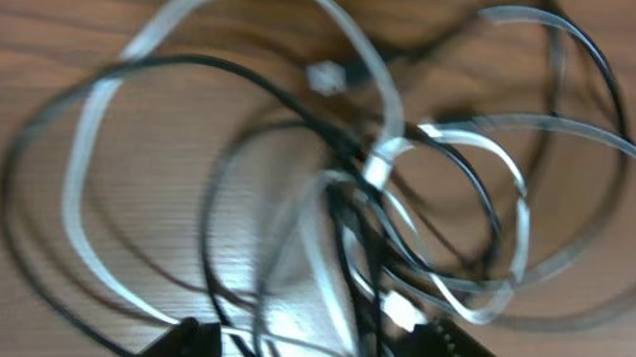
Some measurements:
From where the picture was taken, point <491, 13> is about 21.4 cm away.
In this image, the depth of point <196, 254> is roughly 21.2 cm.
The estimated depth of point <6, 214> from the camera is 19.5 cm.
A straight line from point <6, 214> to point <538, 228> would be 28.2 cm long.
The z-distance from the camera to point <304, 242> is 22.0 cm.
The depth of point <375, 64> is 20.9 cm.
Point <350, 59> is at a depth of 20.7 cm.
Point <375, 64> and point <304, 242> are 9.8 cm apart.
